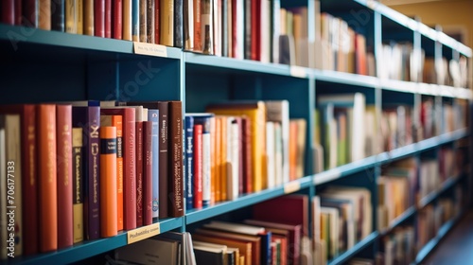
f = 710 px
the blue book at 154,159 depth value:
1.39 meters
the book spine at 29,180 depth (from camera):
1.19 meters
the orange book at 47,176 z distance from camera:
1.20 meters
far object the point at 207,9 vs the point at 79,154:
the point at 207,9
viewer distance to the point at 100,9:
1.30 meters
